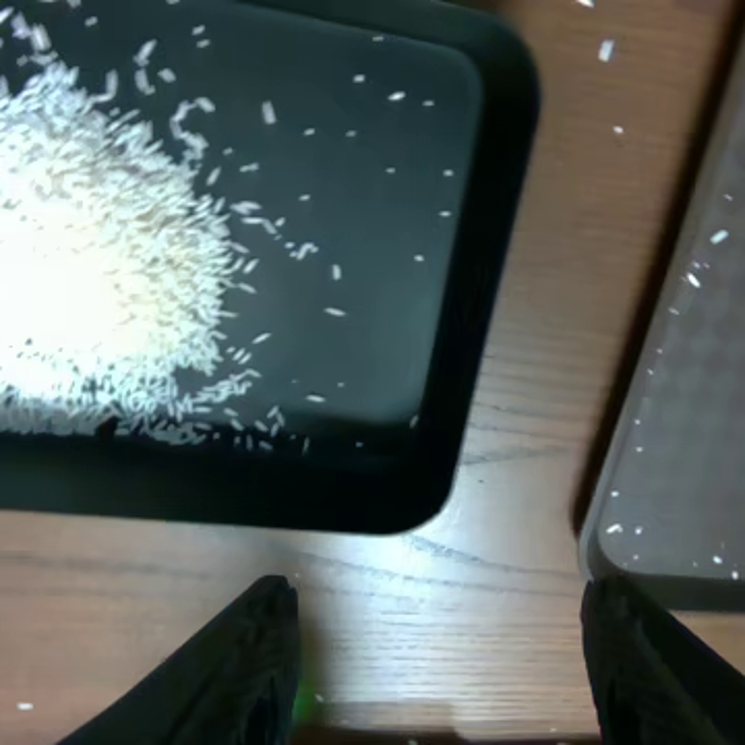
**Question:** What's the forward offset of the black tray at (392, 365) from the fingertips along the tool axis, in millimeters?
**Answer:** 178 millimeters.

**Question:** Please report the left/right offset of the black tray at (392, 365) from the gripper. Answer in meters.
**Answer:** Just about 0.017 meters to the left.

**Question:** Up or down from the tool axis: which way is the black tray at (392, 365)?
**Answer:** Go down.

